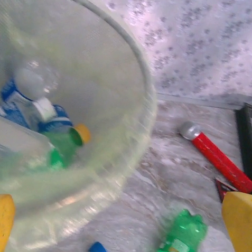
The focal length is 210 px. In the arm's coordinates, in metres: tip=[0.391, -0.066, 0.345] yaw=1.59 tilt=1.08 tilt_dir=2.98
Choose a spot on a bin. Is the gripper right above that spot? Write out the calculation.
Bin: at (146, 105)
Where the gripper would land: (57, 251)
Gap right in the picture ≈ 0.040 m
Gap up in the picture ≈ 0.098 m
Picture right, in the arm's axes = (cos(yaw), sin(yaw)) = (cos(1.59), sin(1.59)) = (-0.019, 1.000)
Picture up, in the arm's axes = (-sin(yaw), cos(yaw)) = (-1.000, -0.019)
Move = gap right * picture right + gap up * picture up = 0.040 * (-0.019, 1.000) + 0.098 * (-1.000, -0.019) = (-0.099, 0.038) m
Target = tip + move = (0.391, -0.066) + (-0.099, 0.038) = (0.292, -0.028) m
Distance to move = sqrt((-0.099)^2 + 0.038^2) = 0.106 m
Lined up (within 0.02 m)? 0.106 >= 0.02, so no
